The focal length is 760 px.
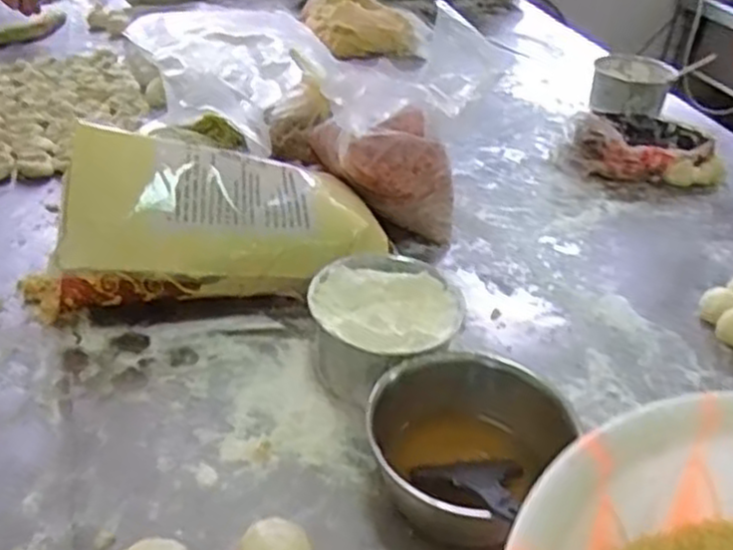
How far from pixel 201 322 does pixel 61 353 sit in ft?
0.49

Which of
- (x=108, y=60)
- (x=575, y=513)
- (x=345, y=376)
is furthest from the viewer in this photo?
(x=108, y=60)

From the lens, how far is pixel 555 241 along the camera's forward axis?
1.03m

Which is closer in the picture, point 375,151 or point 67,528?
point 67,528

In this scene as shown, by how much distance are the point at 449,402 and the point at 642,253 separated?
475mm

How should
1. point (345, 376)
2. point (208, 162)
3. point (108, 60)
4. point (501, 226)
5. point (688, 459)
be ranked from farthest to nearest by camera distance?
point (108, 60)
point (501, 226)
point (208, 162)
point (345, 376)
point (688, 459)

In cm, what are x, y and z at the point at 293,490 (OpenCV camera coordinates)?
(-6.6, 19.3, 67.9)

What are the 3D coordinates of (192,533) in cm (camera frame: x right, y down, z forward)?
(-14.8, 22.0, 64.3)

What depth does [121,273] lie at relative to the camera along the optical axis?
0.81 m

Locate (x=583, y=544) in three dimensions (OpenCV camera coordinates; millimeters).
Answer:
(153, 190, 533)

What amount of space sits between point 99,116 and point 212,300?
506 millimetres

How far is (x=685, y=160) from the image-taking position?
3.832 feet

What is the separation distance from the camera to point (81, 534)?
0.63m

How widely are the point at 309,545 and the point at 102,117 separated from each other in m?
0.83

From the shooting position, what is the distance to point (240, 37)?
132.5cm

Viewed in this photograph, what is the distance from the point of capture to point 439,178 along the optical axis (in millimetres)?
974

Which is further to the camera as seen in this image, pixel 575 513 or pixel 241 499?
pixel 241 499

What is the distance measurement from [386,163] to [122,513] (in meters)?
0.50

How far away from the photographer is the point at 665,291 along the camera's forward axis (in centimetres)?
96.5

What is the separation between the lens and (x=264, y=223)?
82.8cm

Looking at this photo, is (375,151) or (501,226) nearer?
(375,151)

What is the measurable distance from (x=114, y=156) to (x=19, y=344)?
221 mm

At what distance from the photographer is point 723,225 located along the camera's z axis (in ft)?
3.60
